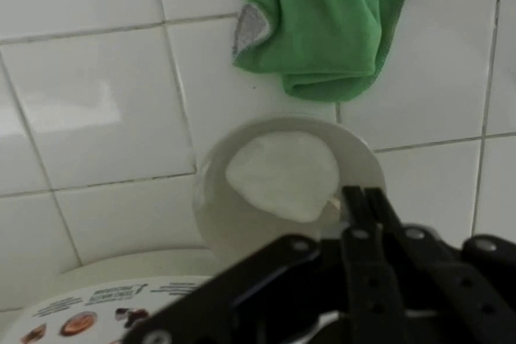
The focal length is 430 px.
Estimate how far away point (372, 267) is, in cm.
10.3
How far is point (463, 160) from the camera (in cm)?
34.0
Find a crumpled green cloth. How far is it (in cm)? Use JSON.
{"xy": [325, 32], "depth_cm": 26.0}
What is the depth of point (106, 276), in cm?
32.6
